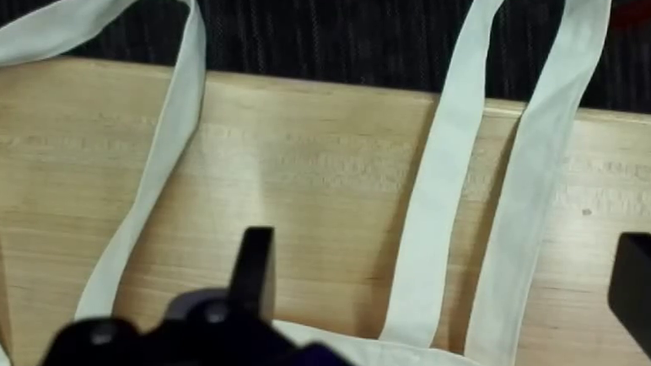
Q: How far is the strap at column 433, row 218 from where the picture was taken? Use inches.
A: 12.1 inches
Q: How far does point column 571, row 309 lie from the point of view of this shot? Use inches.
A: 12.8 inches
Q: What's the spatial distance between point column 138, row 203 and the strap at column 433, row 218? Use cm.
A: 14.4 centimetres
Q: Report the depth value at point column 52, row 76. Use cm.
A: 31.1 centimetres
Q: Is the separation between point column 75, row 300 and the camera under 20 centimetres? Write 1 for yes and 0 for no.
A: 0
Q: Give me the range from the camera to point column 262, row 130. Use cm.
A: 31.4 centimetres
